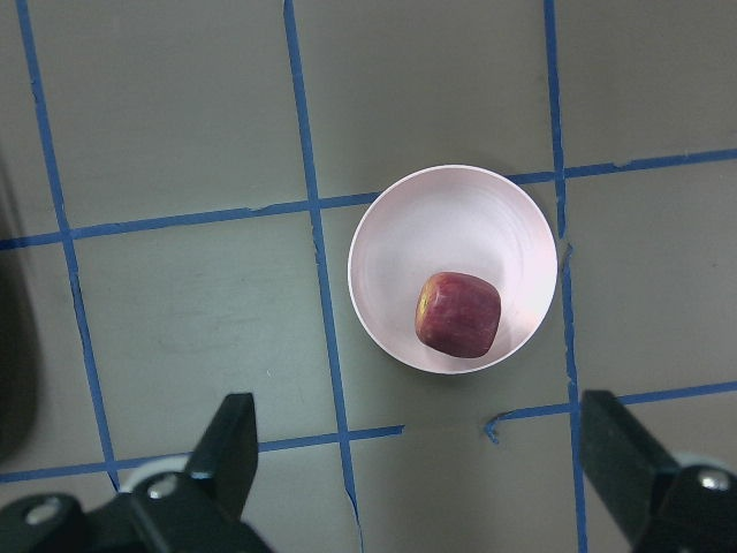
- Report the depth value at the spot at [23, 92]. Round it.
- 49cm or so.
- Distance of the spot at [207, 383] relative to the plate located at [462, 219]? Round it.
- I'd say 30cm.
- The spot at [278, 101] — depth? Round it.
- Its depth is about 50cm.
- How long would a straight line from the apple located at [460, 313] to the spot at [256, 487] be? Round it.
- roughly 29cm
